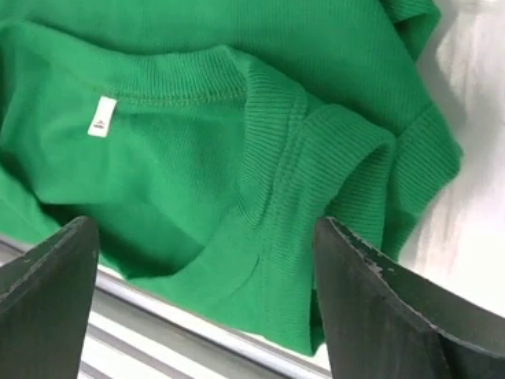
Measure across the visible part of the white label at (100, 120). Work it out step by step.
Actual size: about 1.8 cm
Opposite edges: (96, 137), (107, 98)
Apparent size = sqrt((107 - 96)^2 + (137 - 98)^2) = 41 px
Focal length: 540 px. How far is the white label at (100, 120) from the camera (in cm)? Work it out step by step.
Distance from the camera = focal length * actual size / apparent size = 540 * 1.8 / 41 = 23.7 cm
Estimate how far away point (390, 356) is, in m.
0.085
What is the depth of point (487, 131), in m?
0.204
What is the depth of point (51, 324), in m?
0.102
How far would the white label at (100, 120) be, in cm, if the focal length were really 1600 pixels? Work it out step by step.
Distance from the camera = focal length * actual size / apparent size = 1600 * 1.8 / 41 = 70.2 cm
